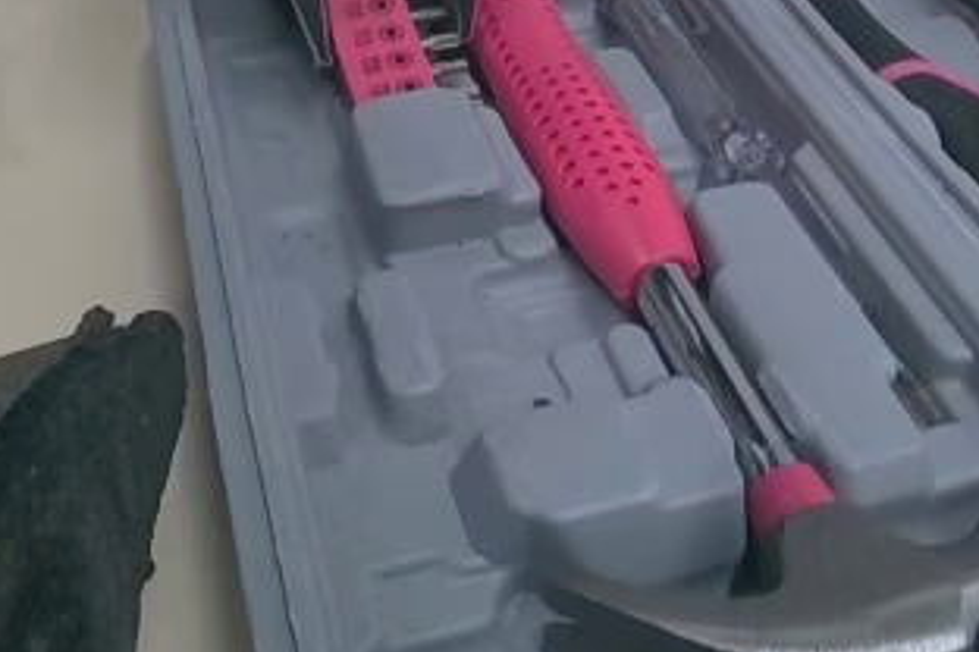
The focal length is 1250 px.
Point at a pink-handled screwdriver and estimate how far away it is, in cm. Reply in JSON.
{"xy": [613, 199], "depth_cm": 20.7}
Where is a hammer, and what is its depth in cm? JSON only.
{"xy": [842, 612], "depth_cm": 14.8}
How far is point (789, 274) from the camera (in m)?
0.195
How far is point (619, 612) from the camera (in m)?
0.149
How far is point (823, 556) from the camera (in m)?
0.156
